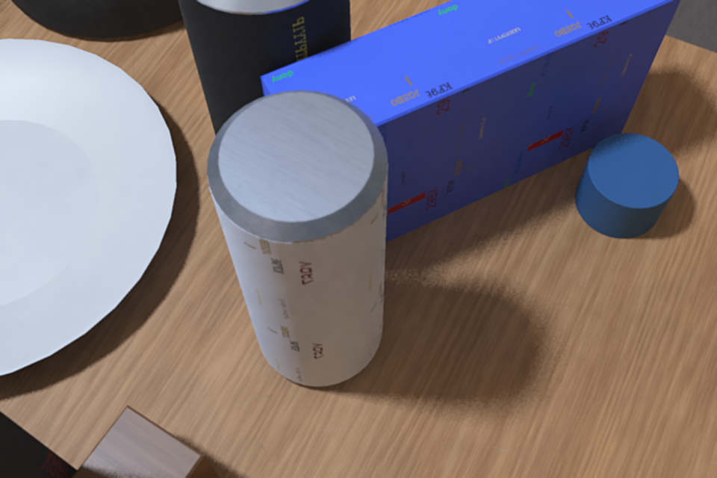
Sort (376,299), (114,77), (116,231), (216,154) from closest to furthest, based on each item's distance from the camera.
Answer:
(216,154) < (376,299) < (116,231) < (114,77)

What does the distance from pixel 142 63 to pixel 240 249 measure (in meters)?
0.216

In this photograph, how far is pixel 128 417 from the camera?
0.308 meters

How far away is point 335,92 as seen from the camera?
30.5cm

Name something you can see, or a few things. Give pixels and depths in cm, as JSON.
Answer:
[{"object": "box", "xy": [487, 92], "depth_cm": 31.5}]

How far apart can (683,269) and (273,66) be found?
20.1cm

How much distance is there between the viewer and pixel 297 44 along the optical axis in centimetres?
31.0

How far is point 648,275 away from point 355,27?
195 millimetres

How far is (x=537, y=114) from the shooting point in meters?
0.349

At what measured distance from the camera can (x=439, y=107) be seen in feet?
1.011

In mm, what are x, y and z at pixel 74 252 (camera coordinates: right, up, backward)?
(-127, -6, -376)

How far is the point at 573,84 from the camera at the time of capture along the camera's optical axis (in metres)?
0.342

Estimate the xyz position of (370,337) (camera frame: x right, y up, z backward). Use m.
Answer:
(0.004, -0.038, -0.327)

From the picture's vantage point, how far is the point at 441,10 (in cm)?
32.3

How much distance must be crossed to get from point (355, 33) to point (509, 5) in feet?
0.434

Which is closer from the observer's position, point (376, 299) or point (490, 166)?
point (376, 299)

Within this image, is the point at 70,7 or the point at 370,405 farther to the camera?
the point at 70,7

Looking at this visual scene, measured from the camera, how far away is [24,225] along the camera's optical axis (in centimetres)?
38.4
